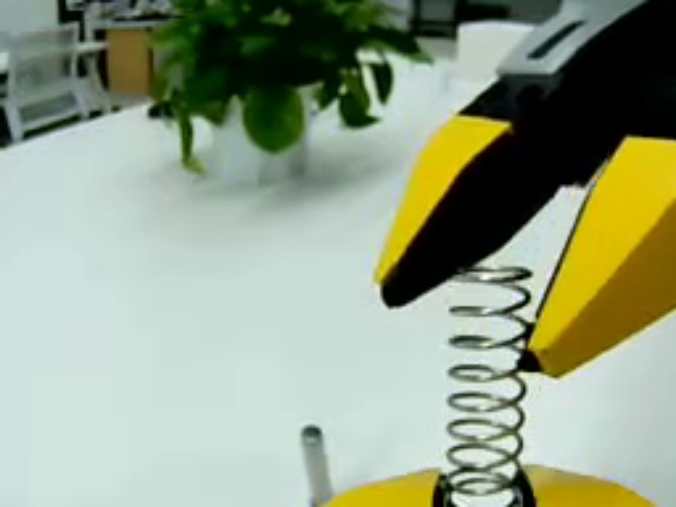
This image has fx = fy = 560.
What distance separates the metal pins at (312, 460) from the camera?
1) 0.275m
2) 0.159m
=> 1
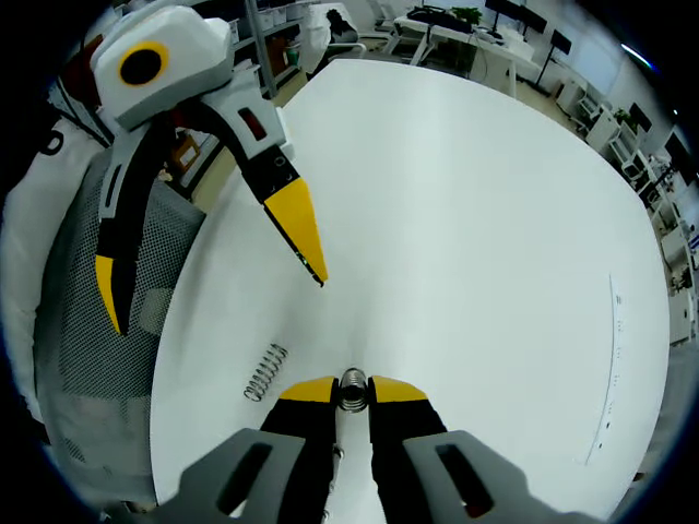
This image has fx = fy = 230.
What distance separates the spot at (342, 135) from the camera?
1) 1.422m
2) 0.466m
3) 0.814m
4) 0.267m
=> 4
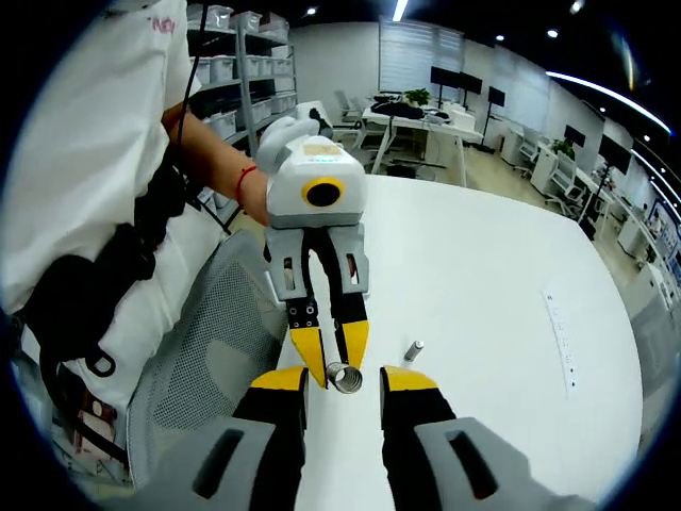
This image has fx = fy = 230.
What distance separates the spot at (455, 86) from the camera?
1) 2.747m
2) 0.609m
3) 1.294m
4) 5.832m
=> 1
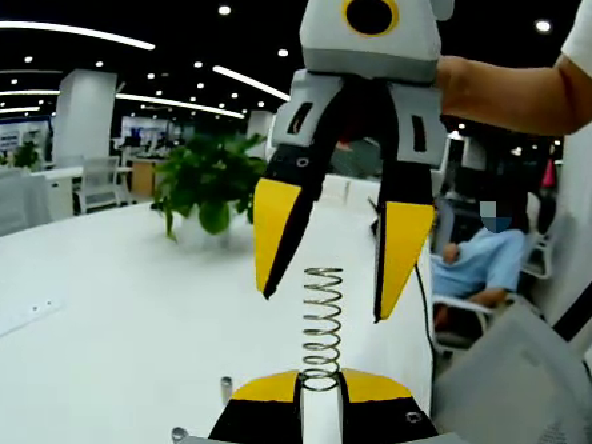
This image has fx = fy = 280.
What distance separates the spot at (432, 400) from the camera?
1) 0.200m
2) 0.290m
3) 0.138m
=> 2
